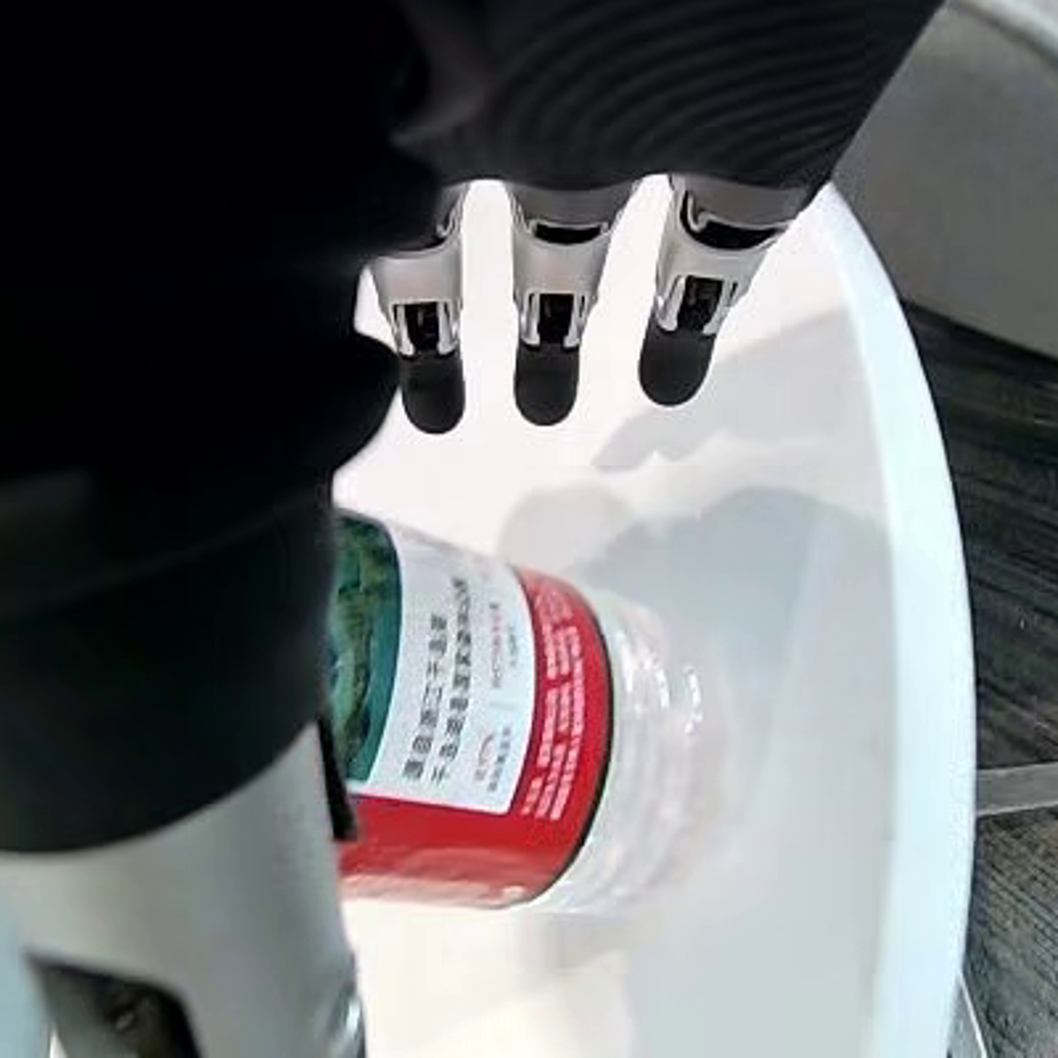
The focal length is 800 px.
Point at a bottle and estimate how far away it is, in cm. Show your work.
Pixel: (517, 712)
Opposite edges: (502, 905), (530, 573)
Span in the image = sqrt((530 - 502)^2 + (905 - 573)^2) = 333 px
Real span ≈ 6.0 cm
Depth = focal length * real span / span in the image = 800 * 6.0 / 333 = 14.4 cm
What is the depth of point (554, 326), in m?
0.137
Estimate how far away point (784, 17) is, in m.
0.058
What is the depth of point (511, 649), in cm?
13.8
